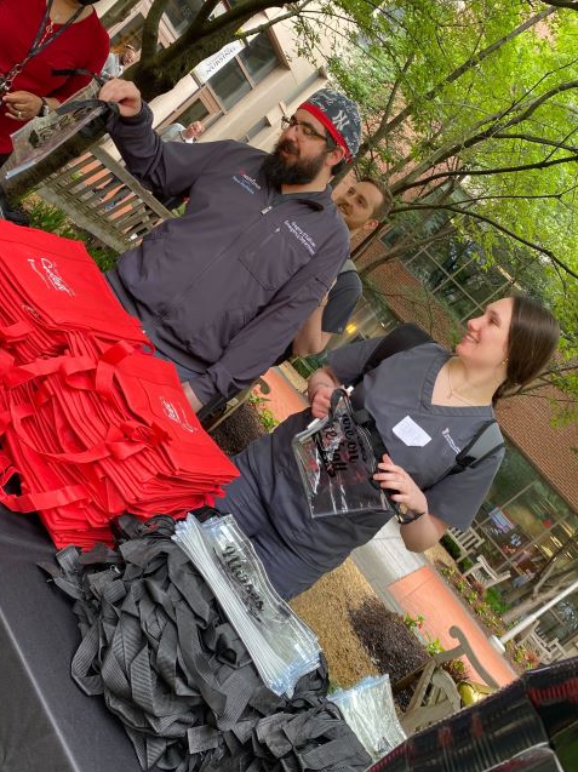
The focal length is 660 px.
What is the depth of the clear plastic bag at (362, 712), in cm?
190.9
